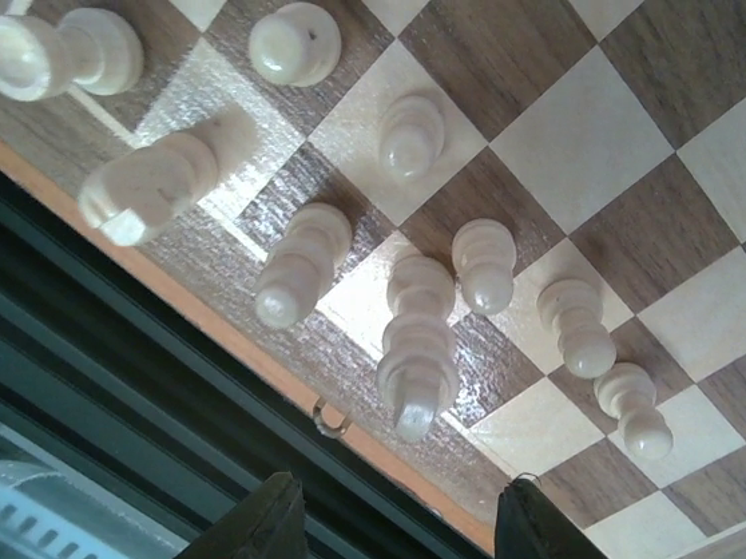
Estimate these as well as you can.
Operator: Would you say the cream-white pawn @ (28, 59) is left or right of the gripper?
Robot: Left, no doubt.
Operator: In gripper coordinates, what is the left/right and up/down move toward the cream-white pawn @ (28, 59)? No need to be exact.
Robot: The gripper should go 0.07 meters left and 0.07 meters up.
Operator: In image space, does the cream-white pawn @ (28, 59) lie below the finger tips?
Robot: No.
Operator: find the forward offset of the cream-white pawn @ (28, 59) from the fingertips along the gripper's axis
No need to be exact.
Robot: Something like 0.03 meters.
